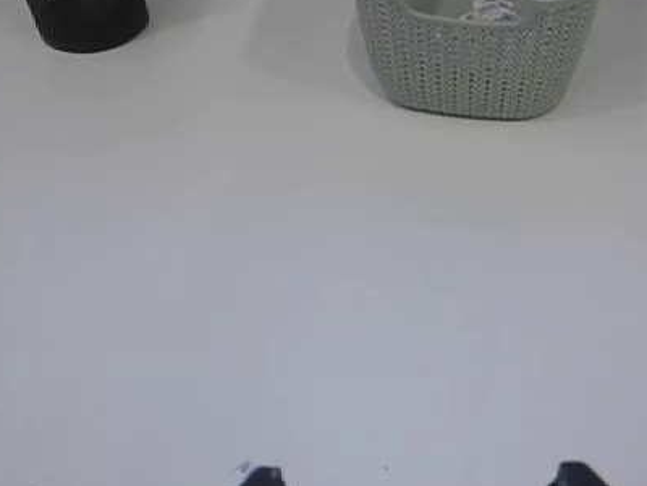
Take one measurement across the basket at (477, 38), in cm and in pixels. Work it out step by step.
Actual span: about 13.7 cm
Edges: (364, 42), (586, 42)
Span in the image = 586 - 364 = 222 px
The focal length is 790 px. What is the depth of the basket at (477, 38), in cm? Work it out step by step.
Depth = focal length * actual span / span in the image = 790 * 13.7 / 222 = 48.8 cm
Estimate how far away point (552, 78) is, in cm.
50.3
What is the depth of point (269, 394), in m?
0.400
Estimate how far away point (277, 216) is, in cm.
47.8
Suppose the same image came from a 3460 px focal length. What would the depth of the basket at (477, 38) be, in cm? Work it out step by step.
Depth = focal length * actual span / span in the image = 3460 * 13.7 / 222 = 213.5 cm
